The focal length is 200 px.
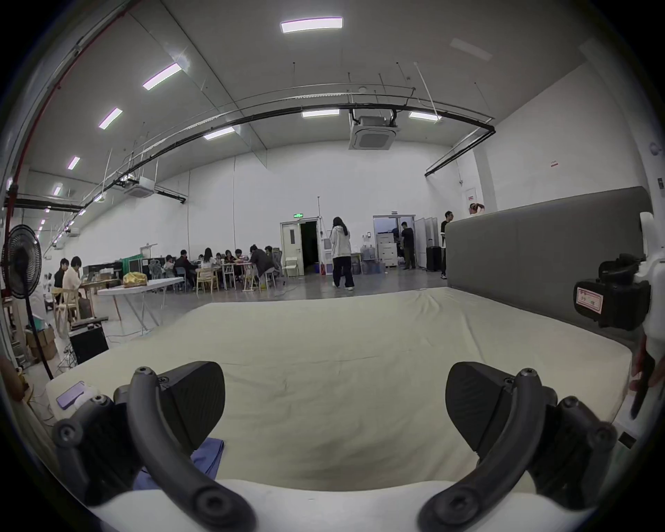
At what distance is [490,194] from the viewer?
19.207ft

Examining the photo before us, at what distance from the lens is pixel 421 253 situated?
6883mm

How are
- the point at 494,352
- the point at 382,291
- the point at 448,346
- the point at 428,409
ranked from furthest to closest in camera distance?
the point at 382,291 > the point at 448,346 > the point at 494,352 > the point at 428,409

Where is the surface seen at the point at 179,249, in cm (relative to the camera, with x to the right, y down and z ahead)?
(-684.2, -78.7, 710.3)

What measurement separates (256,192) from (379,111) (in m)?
5.34

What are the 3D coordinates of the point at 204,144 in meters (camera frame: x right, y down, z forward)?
(-4.803, -4.569, 5.412)

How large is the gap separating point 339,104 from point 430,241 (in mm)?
5135

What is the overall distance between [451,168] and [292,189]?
273.93 inches

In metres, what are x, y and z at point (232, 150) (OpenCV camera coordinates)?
(-4.028, -4.696, 6.411)

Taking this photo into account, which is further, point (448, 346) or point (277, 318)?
point (277, 318)

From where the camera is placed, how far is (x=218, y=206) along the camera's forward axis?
7067 millimetres

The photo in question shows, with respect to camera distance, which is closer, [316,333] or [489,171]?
[316,333]

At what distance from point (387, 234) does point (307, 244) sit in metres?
3.10

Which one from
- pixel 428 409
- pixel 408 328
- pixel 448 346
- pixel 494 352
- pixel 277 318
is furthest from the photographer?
pixel 277 318

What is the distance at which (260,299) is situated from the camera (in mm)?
3986

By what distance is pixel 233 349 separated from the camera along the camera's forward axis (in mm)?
663

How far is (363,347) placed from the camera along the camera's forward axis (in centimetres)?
65.3

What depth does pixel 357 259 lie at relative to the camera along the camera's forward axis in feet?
22.38

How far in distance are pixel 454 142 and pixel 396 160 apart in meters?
2.98

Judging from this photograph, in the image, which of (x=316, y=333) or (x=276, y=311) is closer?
(x=316, y=333)

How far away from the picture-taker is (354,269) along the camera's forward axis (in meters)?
6.74

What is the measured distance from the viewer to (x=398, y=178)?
7.11 meters

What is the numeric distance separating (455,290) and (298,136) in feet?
24.78
